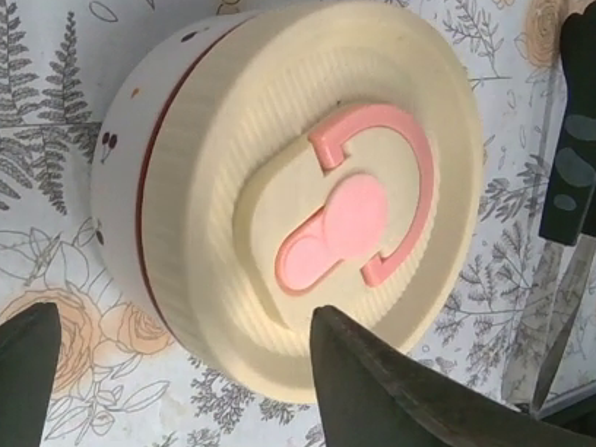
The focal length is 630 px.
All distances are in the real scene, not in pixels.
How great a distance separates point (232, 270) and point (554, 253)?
281 millimetres

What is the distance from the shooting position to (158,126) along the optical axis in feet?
0.521

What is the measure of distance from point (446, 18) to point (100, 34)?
0.164 m

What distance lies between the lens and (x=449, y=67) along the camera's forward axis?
198 millimetres

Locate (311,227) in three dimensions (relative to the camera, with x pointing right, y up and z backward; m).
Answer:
(0.003, -0.001, -0.172)

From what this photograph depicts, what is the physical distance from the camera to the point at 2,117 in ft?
0.565

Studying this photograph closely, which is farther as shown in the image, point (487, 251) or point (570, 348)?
point (570, 348)

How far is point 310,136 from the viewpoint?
0.544 feet

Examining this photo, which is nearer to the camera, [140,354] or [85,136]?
[85,136]

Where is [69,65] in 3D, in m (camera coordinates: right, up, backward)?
(-0.069, 0.048, -0.182)

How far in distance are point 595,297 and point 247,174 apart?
0.372 m

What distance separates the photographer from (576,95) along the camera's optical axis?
13.66 inches

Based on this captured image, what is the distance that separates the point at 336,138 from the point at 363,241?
0.034m

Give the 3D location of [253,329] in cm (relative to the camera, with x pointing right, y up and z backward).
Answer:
(-1.3, -2.9, -17.1)

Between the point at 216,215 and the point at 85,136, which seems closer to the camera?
the point at 216,215

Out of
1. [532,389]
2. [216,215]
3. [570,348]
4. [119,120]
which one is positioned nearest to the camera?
[216,215]

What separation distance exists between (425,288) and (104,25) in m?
0.133

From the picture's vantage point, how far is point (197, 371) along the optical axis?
24.3cm

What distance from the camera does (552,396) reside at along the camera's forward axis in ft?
1.497

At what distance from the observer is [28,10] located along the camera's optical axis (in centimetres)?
17.0

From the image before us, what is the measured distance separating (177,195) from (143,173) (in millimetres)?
17

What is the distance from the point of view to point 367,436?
10.4 centimetres

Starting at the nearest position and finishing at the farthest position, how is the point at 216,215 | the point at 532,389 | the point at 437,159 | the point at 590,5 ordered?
the point at 216,215, the point at 437,159, the point at 590,5, the point at 532,389
